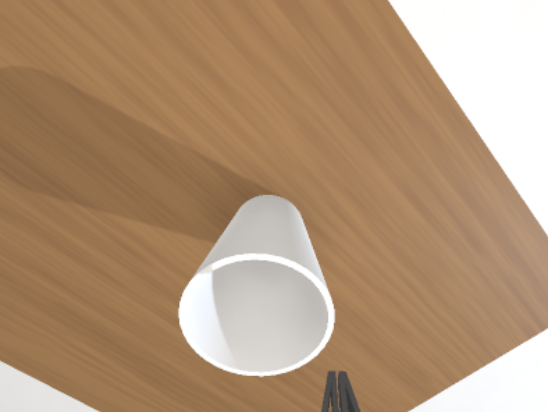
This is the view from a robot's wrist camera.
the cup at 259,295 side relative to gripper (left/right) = left
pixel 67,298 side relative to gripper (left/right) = left
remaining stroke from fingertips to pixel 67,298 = 5 in
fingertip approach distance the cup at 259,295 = 4 in
